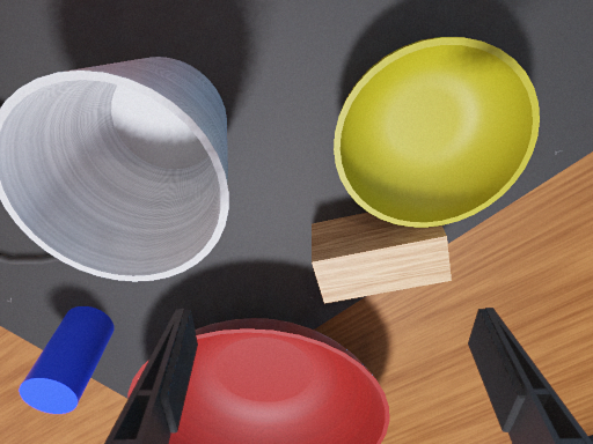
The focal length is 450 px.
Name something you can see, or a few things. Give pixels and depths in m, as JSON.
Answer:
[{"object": "block", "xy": [375, 257], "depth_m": 0.240}, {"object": "cylinder", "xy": [67, 361], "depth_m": 0.280}, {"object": "bowl", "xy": [436, 131], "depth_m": 0.238}, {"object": "cup", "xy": [118, 167], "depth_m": 0.236}]

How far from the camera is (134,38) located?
0.220 meters

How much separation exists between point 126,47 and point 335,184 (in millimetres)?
131

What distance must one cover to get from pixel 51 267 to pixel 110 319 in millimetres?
55

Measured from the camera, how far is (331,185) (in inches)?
10.28

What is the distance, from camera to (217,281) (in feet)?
0.993

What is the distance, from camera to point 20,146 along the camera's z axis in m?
0.177

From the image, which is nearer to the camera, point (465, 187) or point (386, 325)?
point (465, 187)

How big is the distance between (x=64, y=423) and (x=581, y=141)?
452mm

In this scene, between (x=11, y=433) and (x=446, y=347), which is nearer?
(x=446, y=347)

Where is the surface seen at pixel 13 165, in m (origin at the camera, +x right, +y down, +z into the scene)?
(-0.111, -0.022, 0.176)

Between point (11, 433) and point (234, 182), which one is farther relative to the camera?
point (11, 433)

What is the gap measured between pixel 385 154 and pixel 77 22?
16.8 cm

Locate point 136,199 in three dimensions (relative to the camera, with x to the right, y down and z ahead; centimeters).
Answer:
(-8.2, -1.2, 23.0)

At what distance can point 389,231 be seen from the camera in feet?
0.814

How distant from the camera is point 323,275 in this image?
0.248 meters

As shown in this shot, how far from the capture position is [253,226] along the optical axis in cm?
27.8

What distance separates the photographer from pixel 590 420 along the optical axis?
0.377 meters
